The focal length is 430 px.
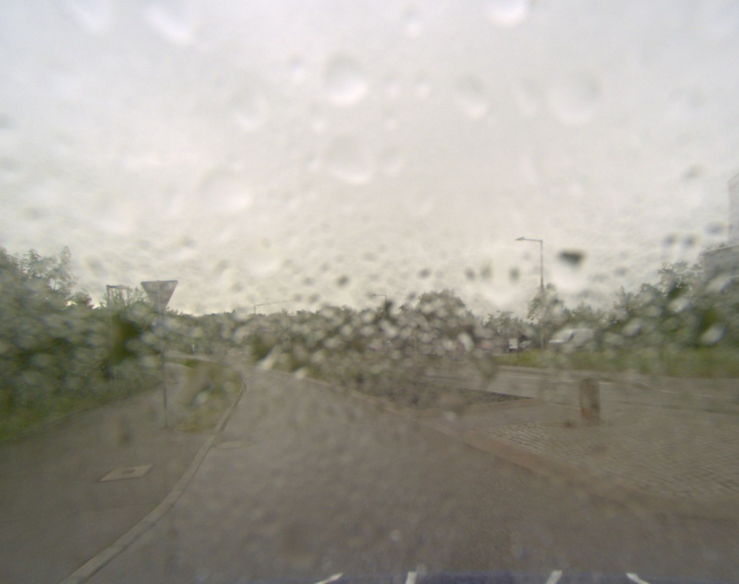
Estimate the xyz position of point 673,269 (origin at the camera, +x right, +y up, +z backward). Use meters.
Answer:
(41.62, 3.11, -54.98)

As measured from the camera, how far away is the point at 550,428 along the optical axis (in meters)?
7.12

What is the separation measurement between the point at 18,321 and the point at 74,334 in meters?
6.61

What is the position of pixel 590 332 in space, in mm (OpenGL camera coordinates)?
(23859, -4225, -43181)

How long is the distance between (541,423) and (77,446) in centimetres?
971

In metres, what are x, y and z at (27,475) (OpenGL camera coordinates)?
(-5.38, -2.97, -7.09)

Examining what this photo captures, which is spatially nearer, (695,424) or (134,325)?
(695,424)

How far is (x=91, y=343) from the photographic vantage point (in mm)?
24114

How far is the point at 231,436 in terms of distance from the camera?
31.0 ft

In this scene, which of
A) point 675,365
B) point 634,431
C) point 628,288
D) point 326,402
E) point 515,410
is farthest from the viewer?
point 628,288

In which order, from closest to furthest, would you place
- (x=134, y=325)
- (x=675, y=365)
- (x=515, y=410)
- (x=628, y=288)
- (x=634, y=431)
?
(x=634, y=431) → (x=515, y=410) → (x=675, y=365) → (x=134, y=325) → (x=628, y=288)

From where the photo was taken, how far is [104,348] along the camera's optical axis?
68.0ft

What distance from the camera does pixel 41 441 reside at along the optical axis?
33.0 ft

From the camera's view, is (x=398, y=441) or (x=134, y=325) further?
(x=134, y=325)

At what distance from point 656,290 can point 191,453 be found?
217ft

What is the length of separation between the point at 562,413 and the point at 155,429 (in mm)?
9640

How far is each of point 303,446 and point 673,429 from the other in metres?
6.58

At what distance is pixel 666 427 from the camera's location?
21.8ft

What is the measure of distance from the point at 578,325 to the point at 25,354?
47247 mm

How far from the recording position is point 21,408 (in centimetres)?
1241

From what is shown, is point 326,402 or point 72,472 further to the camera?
point 326,402

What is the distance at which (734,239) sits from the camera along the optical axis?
51.7ft

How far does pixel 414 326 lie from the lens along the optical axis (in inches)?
1828
